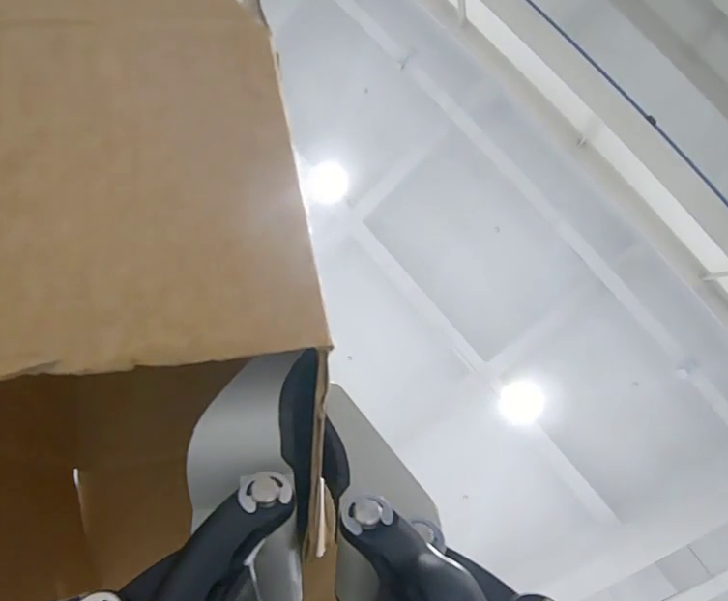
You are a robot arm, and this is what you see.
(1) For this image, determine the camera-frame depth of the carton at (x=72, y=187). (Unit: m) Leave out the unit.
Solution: 0.11
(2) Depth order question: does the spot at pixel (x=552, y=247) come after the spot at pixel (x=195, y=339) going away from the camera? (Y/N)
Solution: Y.
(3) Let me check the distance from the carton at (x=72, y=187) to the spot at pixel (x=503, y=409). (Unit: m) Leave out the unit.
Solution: 5.08
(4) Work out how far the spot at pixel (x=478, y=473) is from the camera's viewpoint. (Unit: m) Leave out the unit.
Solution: 4.90
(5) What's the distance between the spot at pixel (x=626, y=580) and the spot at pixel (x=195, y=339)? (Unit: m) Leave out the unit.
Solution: 6.00
